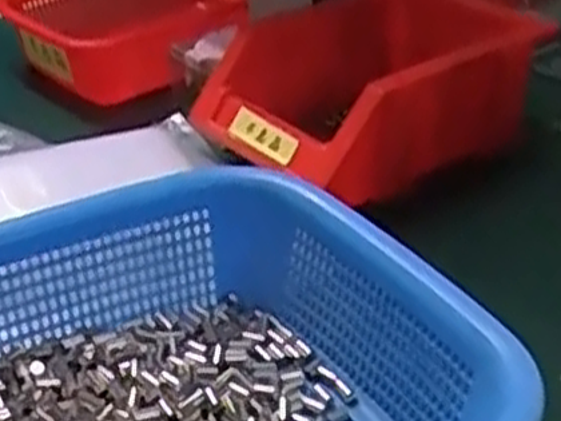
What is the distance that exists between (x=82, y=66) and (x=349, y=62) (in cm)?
17.6

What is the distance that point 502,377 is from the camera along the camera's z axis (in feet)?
1.145

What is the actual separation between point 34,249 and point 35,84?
45.8cm

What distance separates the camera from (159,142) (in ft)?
2.025

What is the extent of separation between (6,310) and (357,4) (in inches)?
12.43

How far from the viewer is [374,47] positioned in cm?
65.1

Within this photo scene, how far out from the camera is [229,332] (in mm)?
459

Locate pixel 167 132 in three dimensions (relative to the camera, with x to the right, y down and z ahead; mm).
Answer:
(-71, -49, 623)

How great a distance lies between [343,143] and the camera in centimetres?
51.8

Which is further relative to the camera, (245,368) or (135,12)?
(135,12)

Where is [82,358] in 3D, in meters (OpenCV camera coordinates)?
(-0.086, 0.064, 0.426)

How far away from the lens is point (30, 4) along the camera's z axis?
75.0cm

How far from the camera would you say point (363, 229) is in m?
0.421

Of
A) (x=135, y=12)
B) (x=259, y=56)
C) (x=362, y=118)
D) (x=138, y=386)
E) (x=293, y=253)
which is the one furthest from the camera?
(x=135, y=12)

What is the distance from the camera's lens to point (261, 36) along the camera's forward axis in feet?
1.943

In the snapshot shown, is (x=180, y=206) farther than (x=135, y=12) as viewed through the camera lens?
No

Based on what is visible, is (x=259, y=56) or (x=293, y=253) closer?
(x=293, y=253)

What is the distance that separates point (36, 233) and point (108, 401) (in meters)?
0.080

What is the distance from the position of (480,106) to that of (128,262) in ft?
0.762

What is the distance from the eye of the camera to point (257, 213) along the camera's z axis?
45.3 cm

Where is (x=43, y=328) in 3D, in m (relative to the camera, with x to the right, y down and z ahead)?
(-0.105, 0.052, 0.435)

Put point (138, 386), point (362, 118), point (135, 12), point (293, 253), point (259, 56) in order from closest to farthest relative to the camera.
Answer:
point (138, 386), point (293, 253), point (362, 118), point (259, 56), point (135, 12)

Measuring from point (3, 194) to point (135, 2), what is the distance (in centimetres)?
33.2
